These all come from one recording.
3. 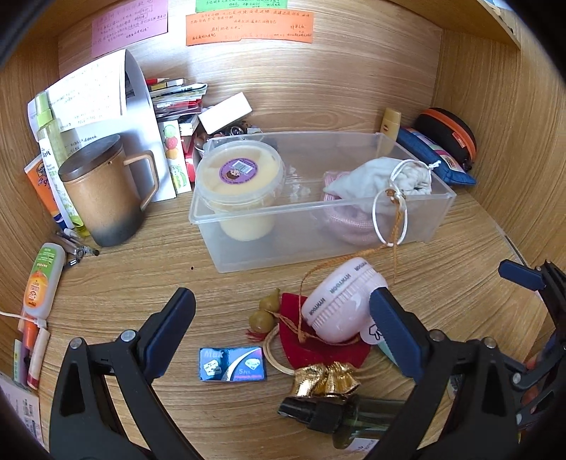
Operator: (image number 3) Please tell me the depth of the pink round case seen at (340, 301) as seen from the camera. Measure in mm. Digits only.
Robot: 120
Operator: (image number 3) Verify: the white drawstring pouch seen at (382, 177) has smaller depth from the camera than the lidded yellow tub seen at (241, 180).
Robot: no
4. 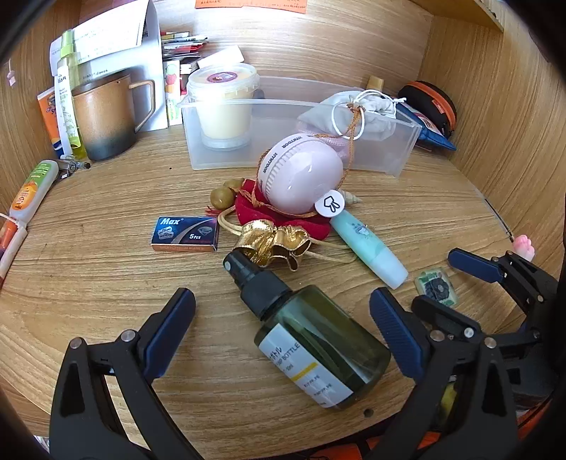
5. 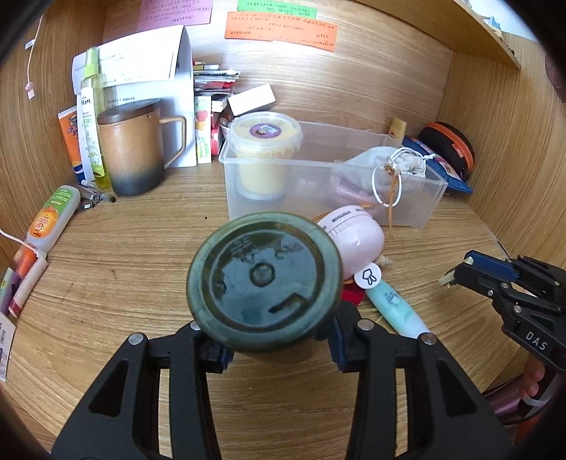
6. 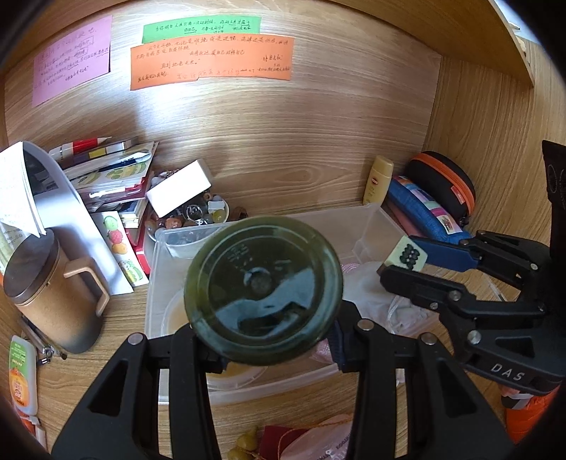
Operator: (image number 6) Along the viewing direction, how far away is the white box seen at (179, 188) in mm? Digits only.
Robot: 213
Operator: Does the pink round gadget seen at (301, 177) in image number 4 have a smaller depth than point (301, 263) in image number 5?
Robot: no
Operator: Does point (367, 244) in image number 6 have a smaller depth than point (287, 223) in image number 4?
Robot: no
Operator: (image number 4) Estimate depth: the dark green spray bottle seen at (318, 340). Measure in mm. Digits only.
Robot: 75
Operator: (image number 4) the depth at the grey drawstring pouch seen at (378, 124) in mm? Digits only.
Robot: 193
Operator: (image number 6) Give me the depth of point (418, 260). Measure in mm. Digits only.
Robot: 123
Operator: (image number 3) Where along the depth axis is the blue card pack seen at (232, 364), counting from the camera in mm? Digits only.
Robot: 131
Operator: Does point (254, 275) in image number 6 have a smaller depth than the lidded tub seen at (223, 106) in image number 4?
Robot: yes
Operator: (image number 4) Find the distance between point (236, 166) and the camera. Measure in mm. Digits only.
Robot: 213
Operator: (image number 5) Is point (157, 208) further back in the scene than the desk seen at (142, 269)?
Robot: yes
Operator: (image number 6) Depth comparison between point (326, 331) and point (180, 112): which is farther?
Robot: point (180, 112)
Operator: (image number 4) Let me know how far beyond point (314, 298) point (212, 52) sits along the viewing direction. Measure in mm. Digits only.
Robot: 205
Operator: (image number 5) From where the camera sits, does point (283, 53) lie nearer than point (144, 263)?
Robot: no
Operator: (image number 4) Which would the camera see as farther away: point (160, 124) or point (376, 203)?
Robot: point (160, 124)
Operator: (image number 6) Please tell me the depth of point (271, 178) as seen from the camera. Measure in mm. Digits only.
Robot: 327
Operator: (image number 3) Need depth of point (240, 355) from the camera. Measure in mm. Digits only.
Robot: 137
